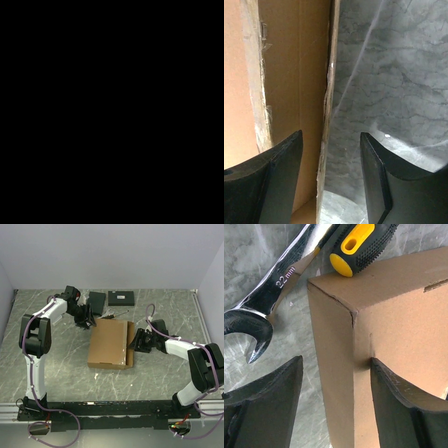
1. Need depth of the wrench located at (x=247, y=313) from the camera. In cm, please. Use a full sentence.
The photo places the wrench located at (x=247, y=313) at a depth of 13.3cm.
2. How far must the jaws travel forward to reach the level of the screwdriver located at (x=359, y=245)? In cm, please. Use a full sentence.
Moving straight along its axis, the tool tip reaches the level of the screwdriver located at (x=359, y=245) after 4.9cm.
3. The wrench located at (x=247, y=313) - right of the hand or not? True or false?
False.
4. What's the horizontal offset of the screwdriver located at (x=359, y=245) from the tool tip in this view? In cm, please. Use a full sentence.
Measured left/right from the fingertips, the screwdriver located at (x=359, y=245) sits 1.6cm to the right.
